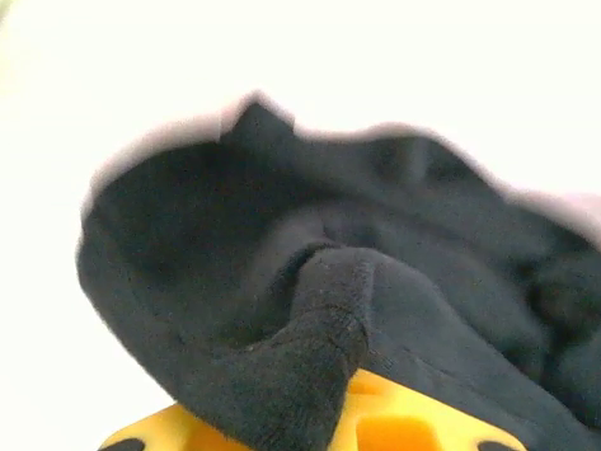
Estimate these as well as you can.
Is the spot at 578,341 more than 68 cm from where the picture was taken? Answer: no
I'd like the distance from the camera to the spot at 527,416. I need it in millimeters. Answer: 263 mm
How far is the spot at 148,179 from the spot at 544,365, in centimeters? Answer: 24.6 cm
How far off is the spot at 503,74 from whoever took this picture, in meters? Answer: 0.387 m
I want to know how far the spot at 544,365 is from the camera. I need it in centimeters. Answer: 28.8 cm
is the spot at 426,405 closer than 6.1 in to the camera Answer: yes
